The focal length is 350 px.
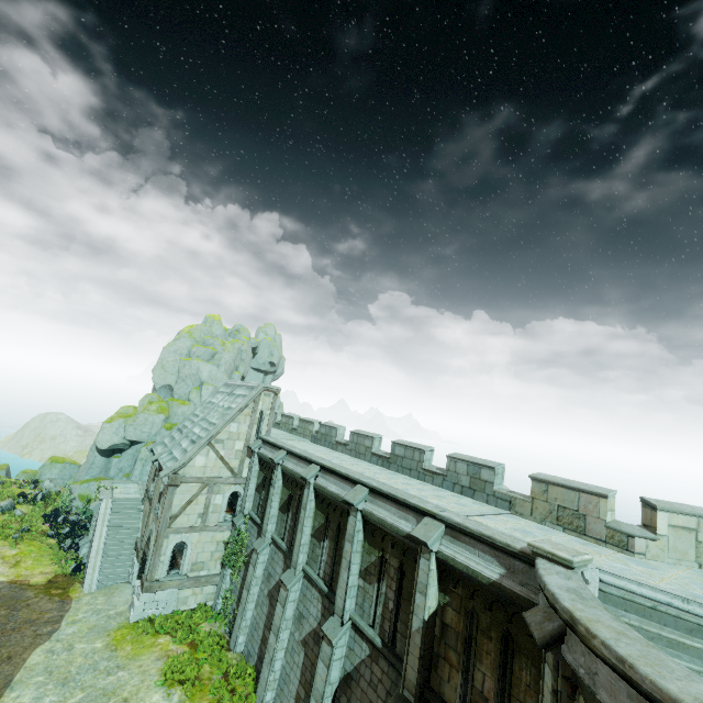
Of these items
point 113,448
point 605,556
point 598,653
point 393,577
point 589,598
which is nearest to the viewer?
point 598,653

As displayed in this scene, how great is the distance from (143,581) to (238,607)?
5.67 metres

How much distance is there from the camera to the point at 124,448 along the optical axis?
33094mm

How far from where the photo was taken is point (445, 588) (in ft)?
32.4

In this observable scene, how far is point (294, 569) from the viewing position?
15.5 metres

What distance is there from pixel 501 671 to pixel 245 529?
16.3 metres

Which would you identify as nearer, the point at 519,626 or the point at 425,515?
the point at 519,626

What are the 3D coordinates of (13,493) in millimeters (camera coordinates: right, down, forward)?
(-28933, 12185, 30109)

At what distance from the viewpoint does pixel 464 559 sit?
9352 mm

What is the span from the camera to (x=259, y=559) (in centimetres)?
1811

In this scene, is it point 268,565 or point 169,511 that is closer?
point 268,565

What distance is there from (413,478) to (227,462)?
39.2ft

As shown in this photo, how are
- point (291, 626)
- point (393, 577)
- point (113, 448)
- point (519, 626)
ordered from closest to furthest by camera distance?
point (519, 626), point (393, 577), point (291, 626), point (113, 448)

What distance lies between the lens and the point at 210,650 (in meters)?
16.8

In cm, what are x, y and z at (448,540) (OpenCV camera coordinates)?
(277, 539, 1000)

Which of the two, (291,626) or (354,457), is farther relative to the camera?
(354,457)

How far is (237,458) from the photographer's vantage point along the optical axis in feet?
72.8

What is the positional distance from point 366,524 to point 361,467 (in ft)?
13.8

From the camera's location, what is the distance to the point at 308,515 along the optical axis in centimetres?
1579

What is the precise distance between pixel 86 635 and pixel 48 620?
2450 millimetres

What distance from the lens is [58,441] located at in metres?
70.1

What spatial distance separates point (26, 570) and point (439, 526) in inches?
1051

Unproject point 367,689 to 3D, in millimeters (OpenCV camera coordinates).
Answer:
(501, 10630, 11062)
